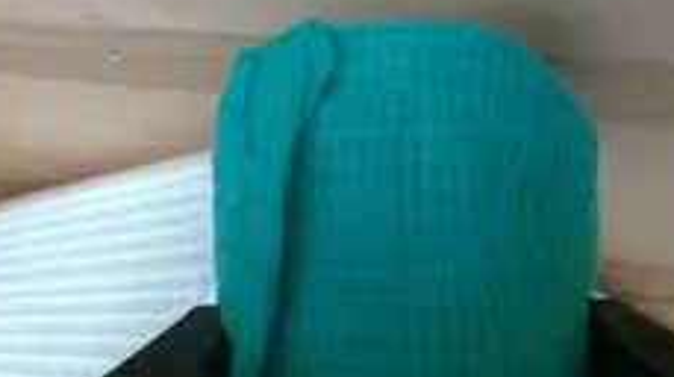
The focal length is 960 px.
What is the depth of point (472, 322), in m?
0.099
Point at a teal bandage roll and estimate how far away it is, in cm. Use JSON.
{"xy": [407, 154], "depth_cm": 10.0}
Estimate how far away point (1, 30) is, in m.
0.154
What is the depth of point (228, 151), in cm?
10.7
